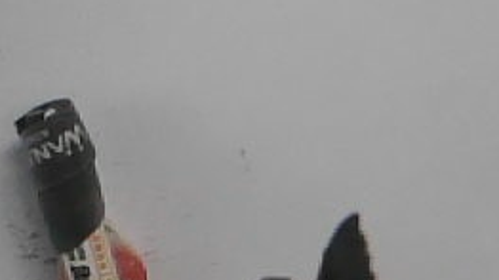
**Question:** Tell me how wide the small black marker cap at (x=54, y=134) is. [cm] Format: JSON
**Answer:** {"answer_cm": 1.8}

**Question:** how long the small black marker cap at (x=54, y=134) is? [cm] Format: JSON
**Answer:** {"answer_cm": 4.5}

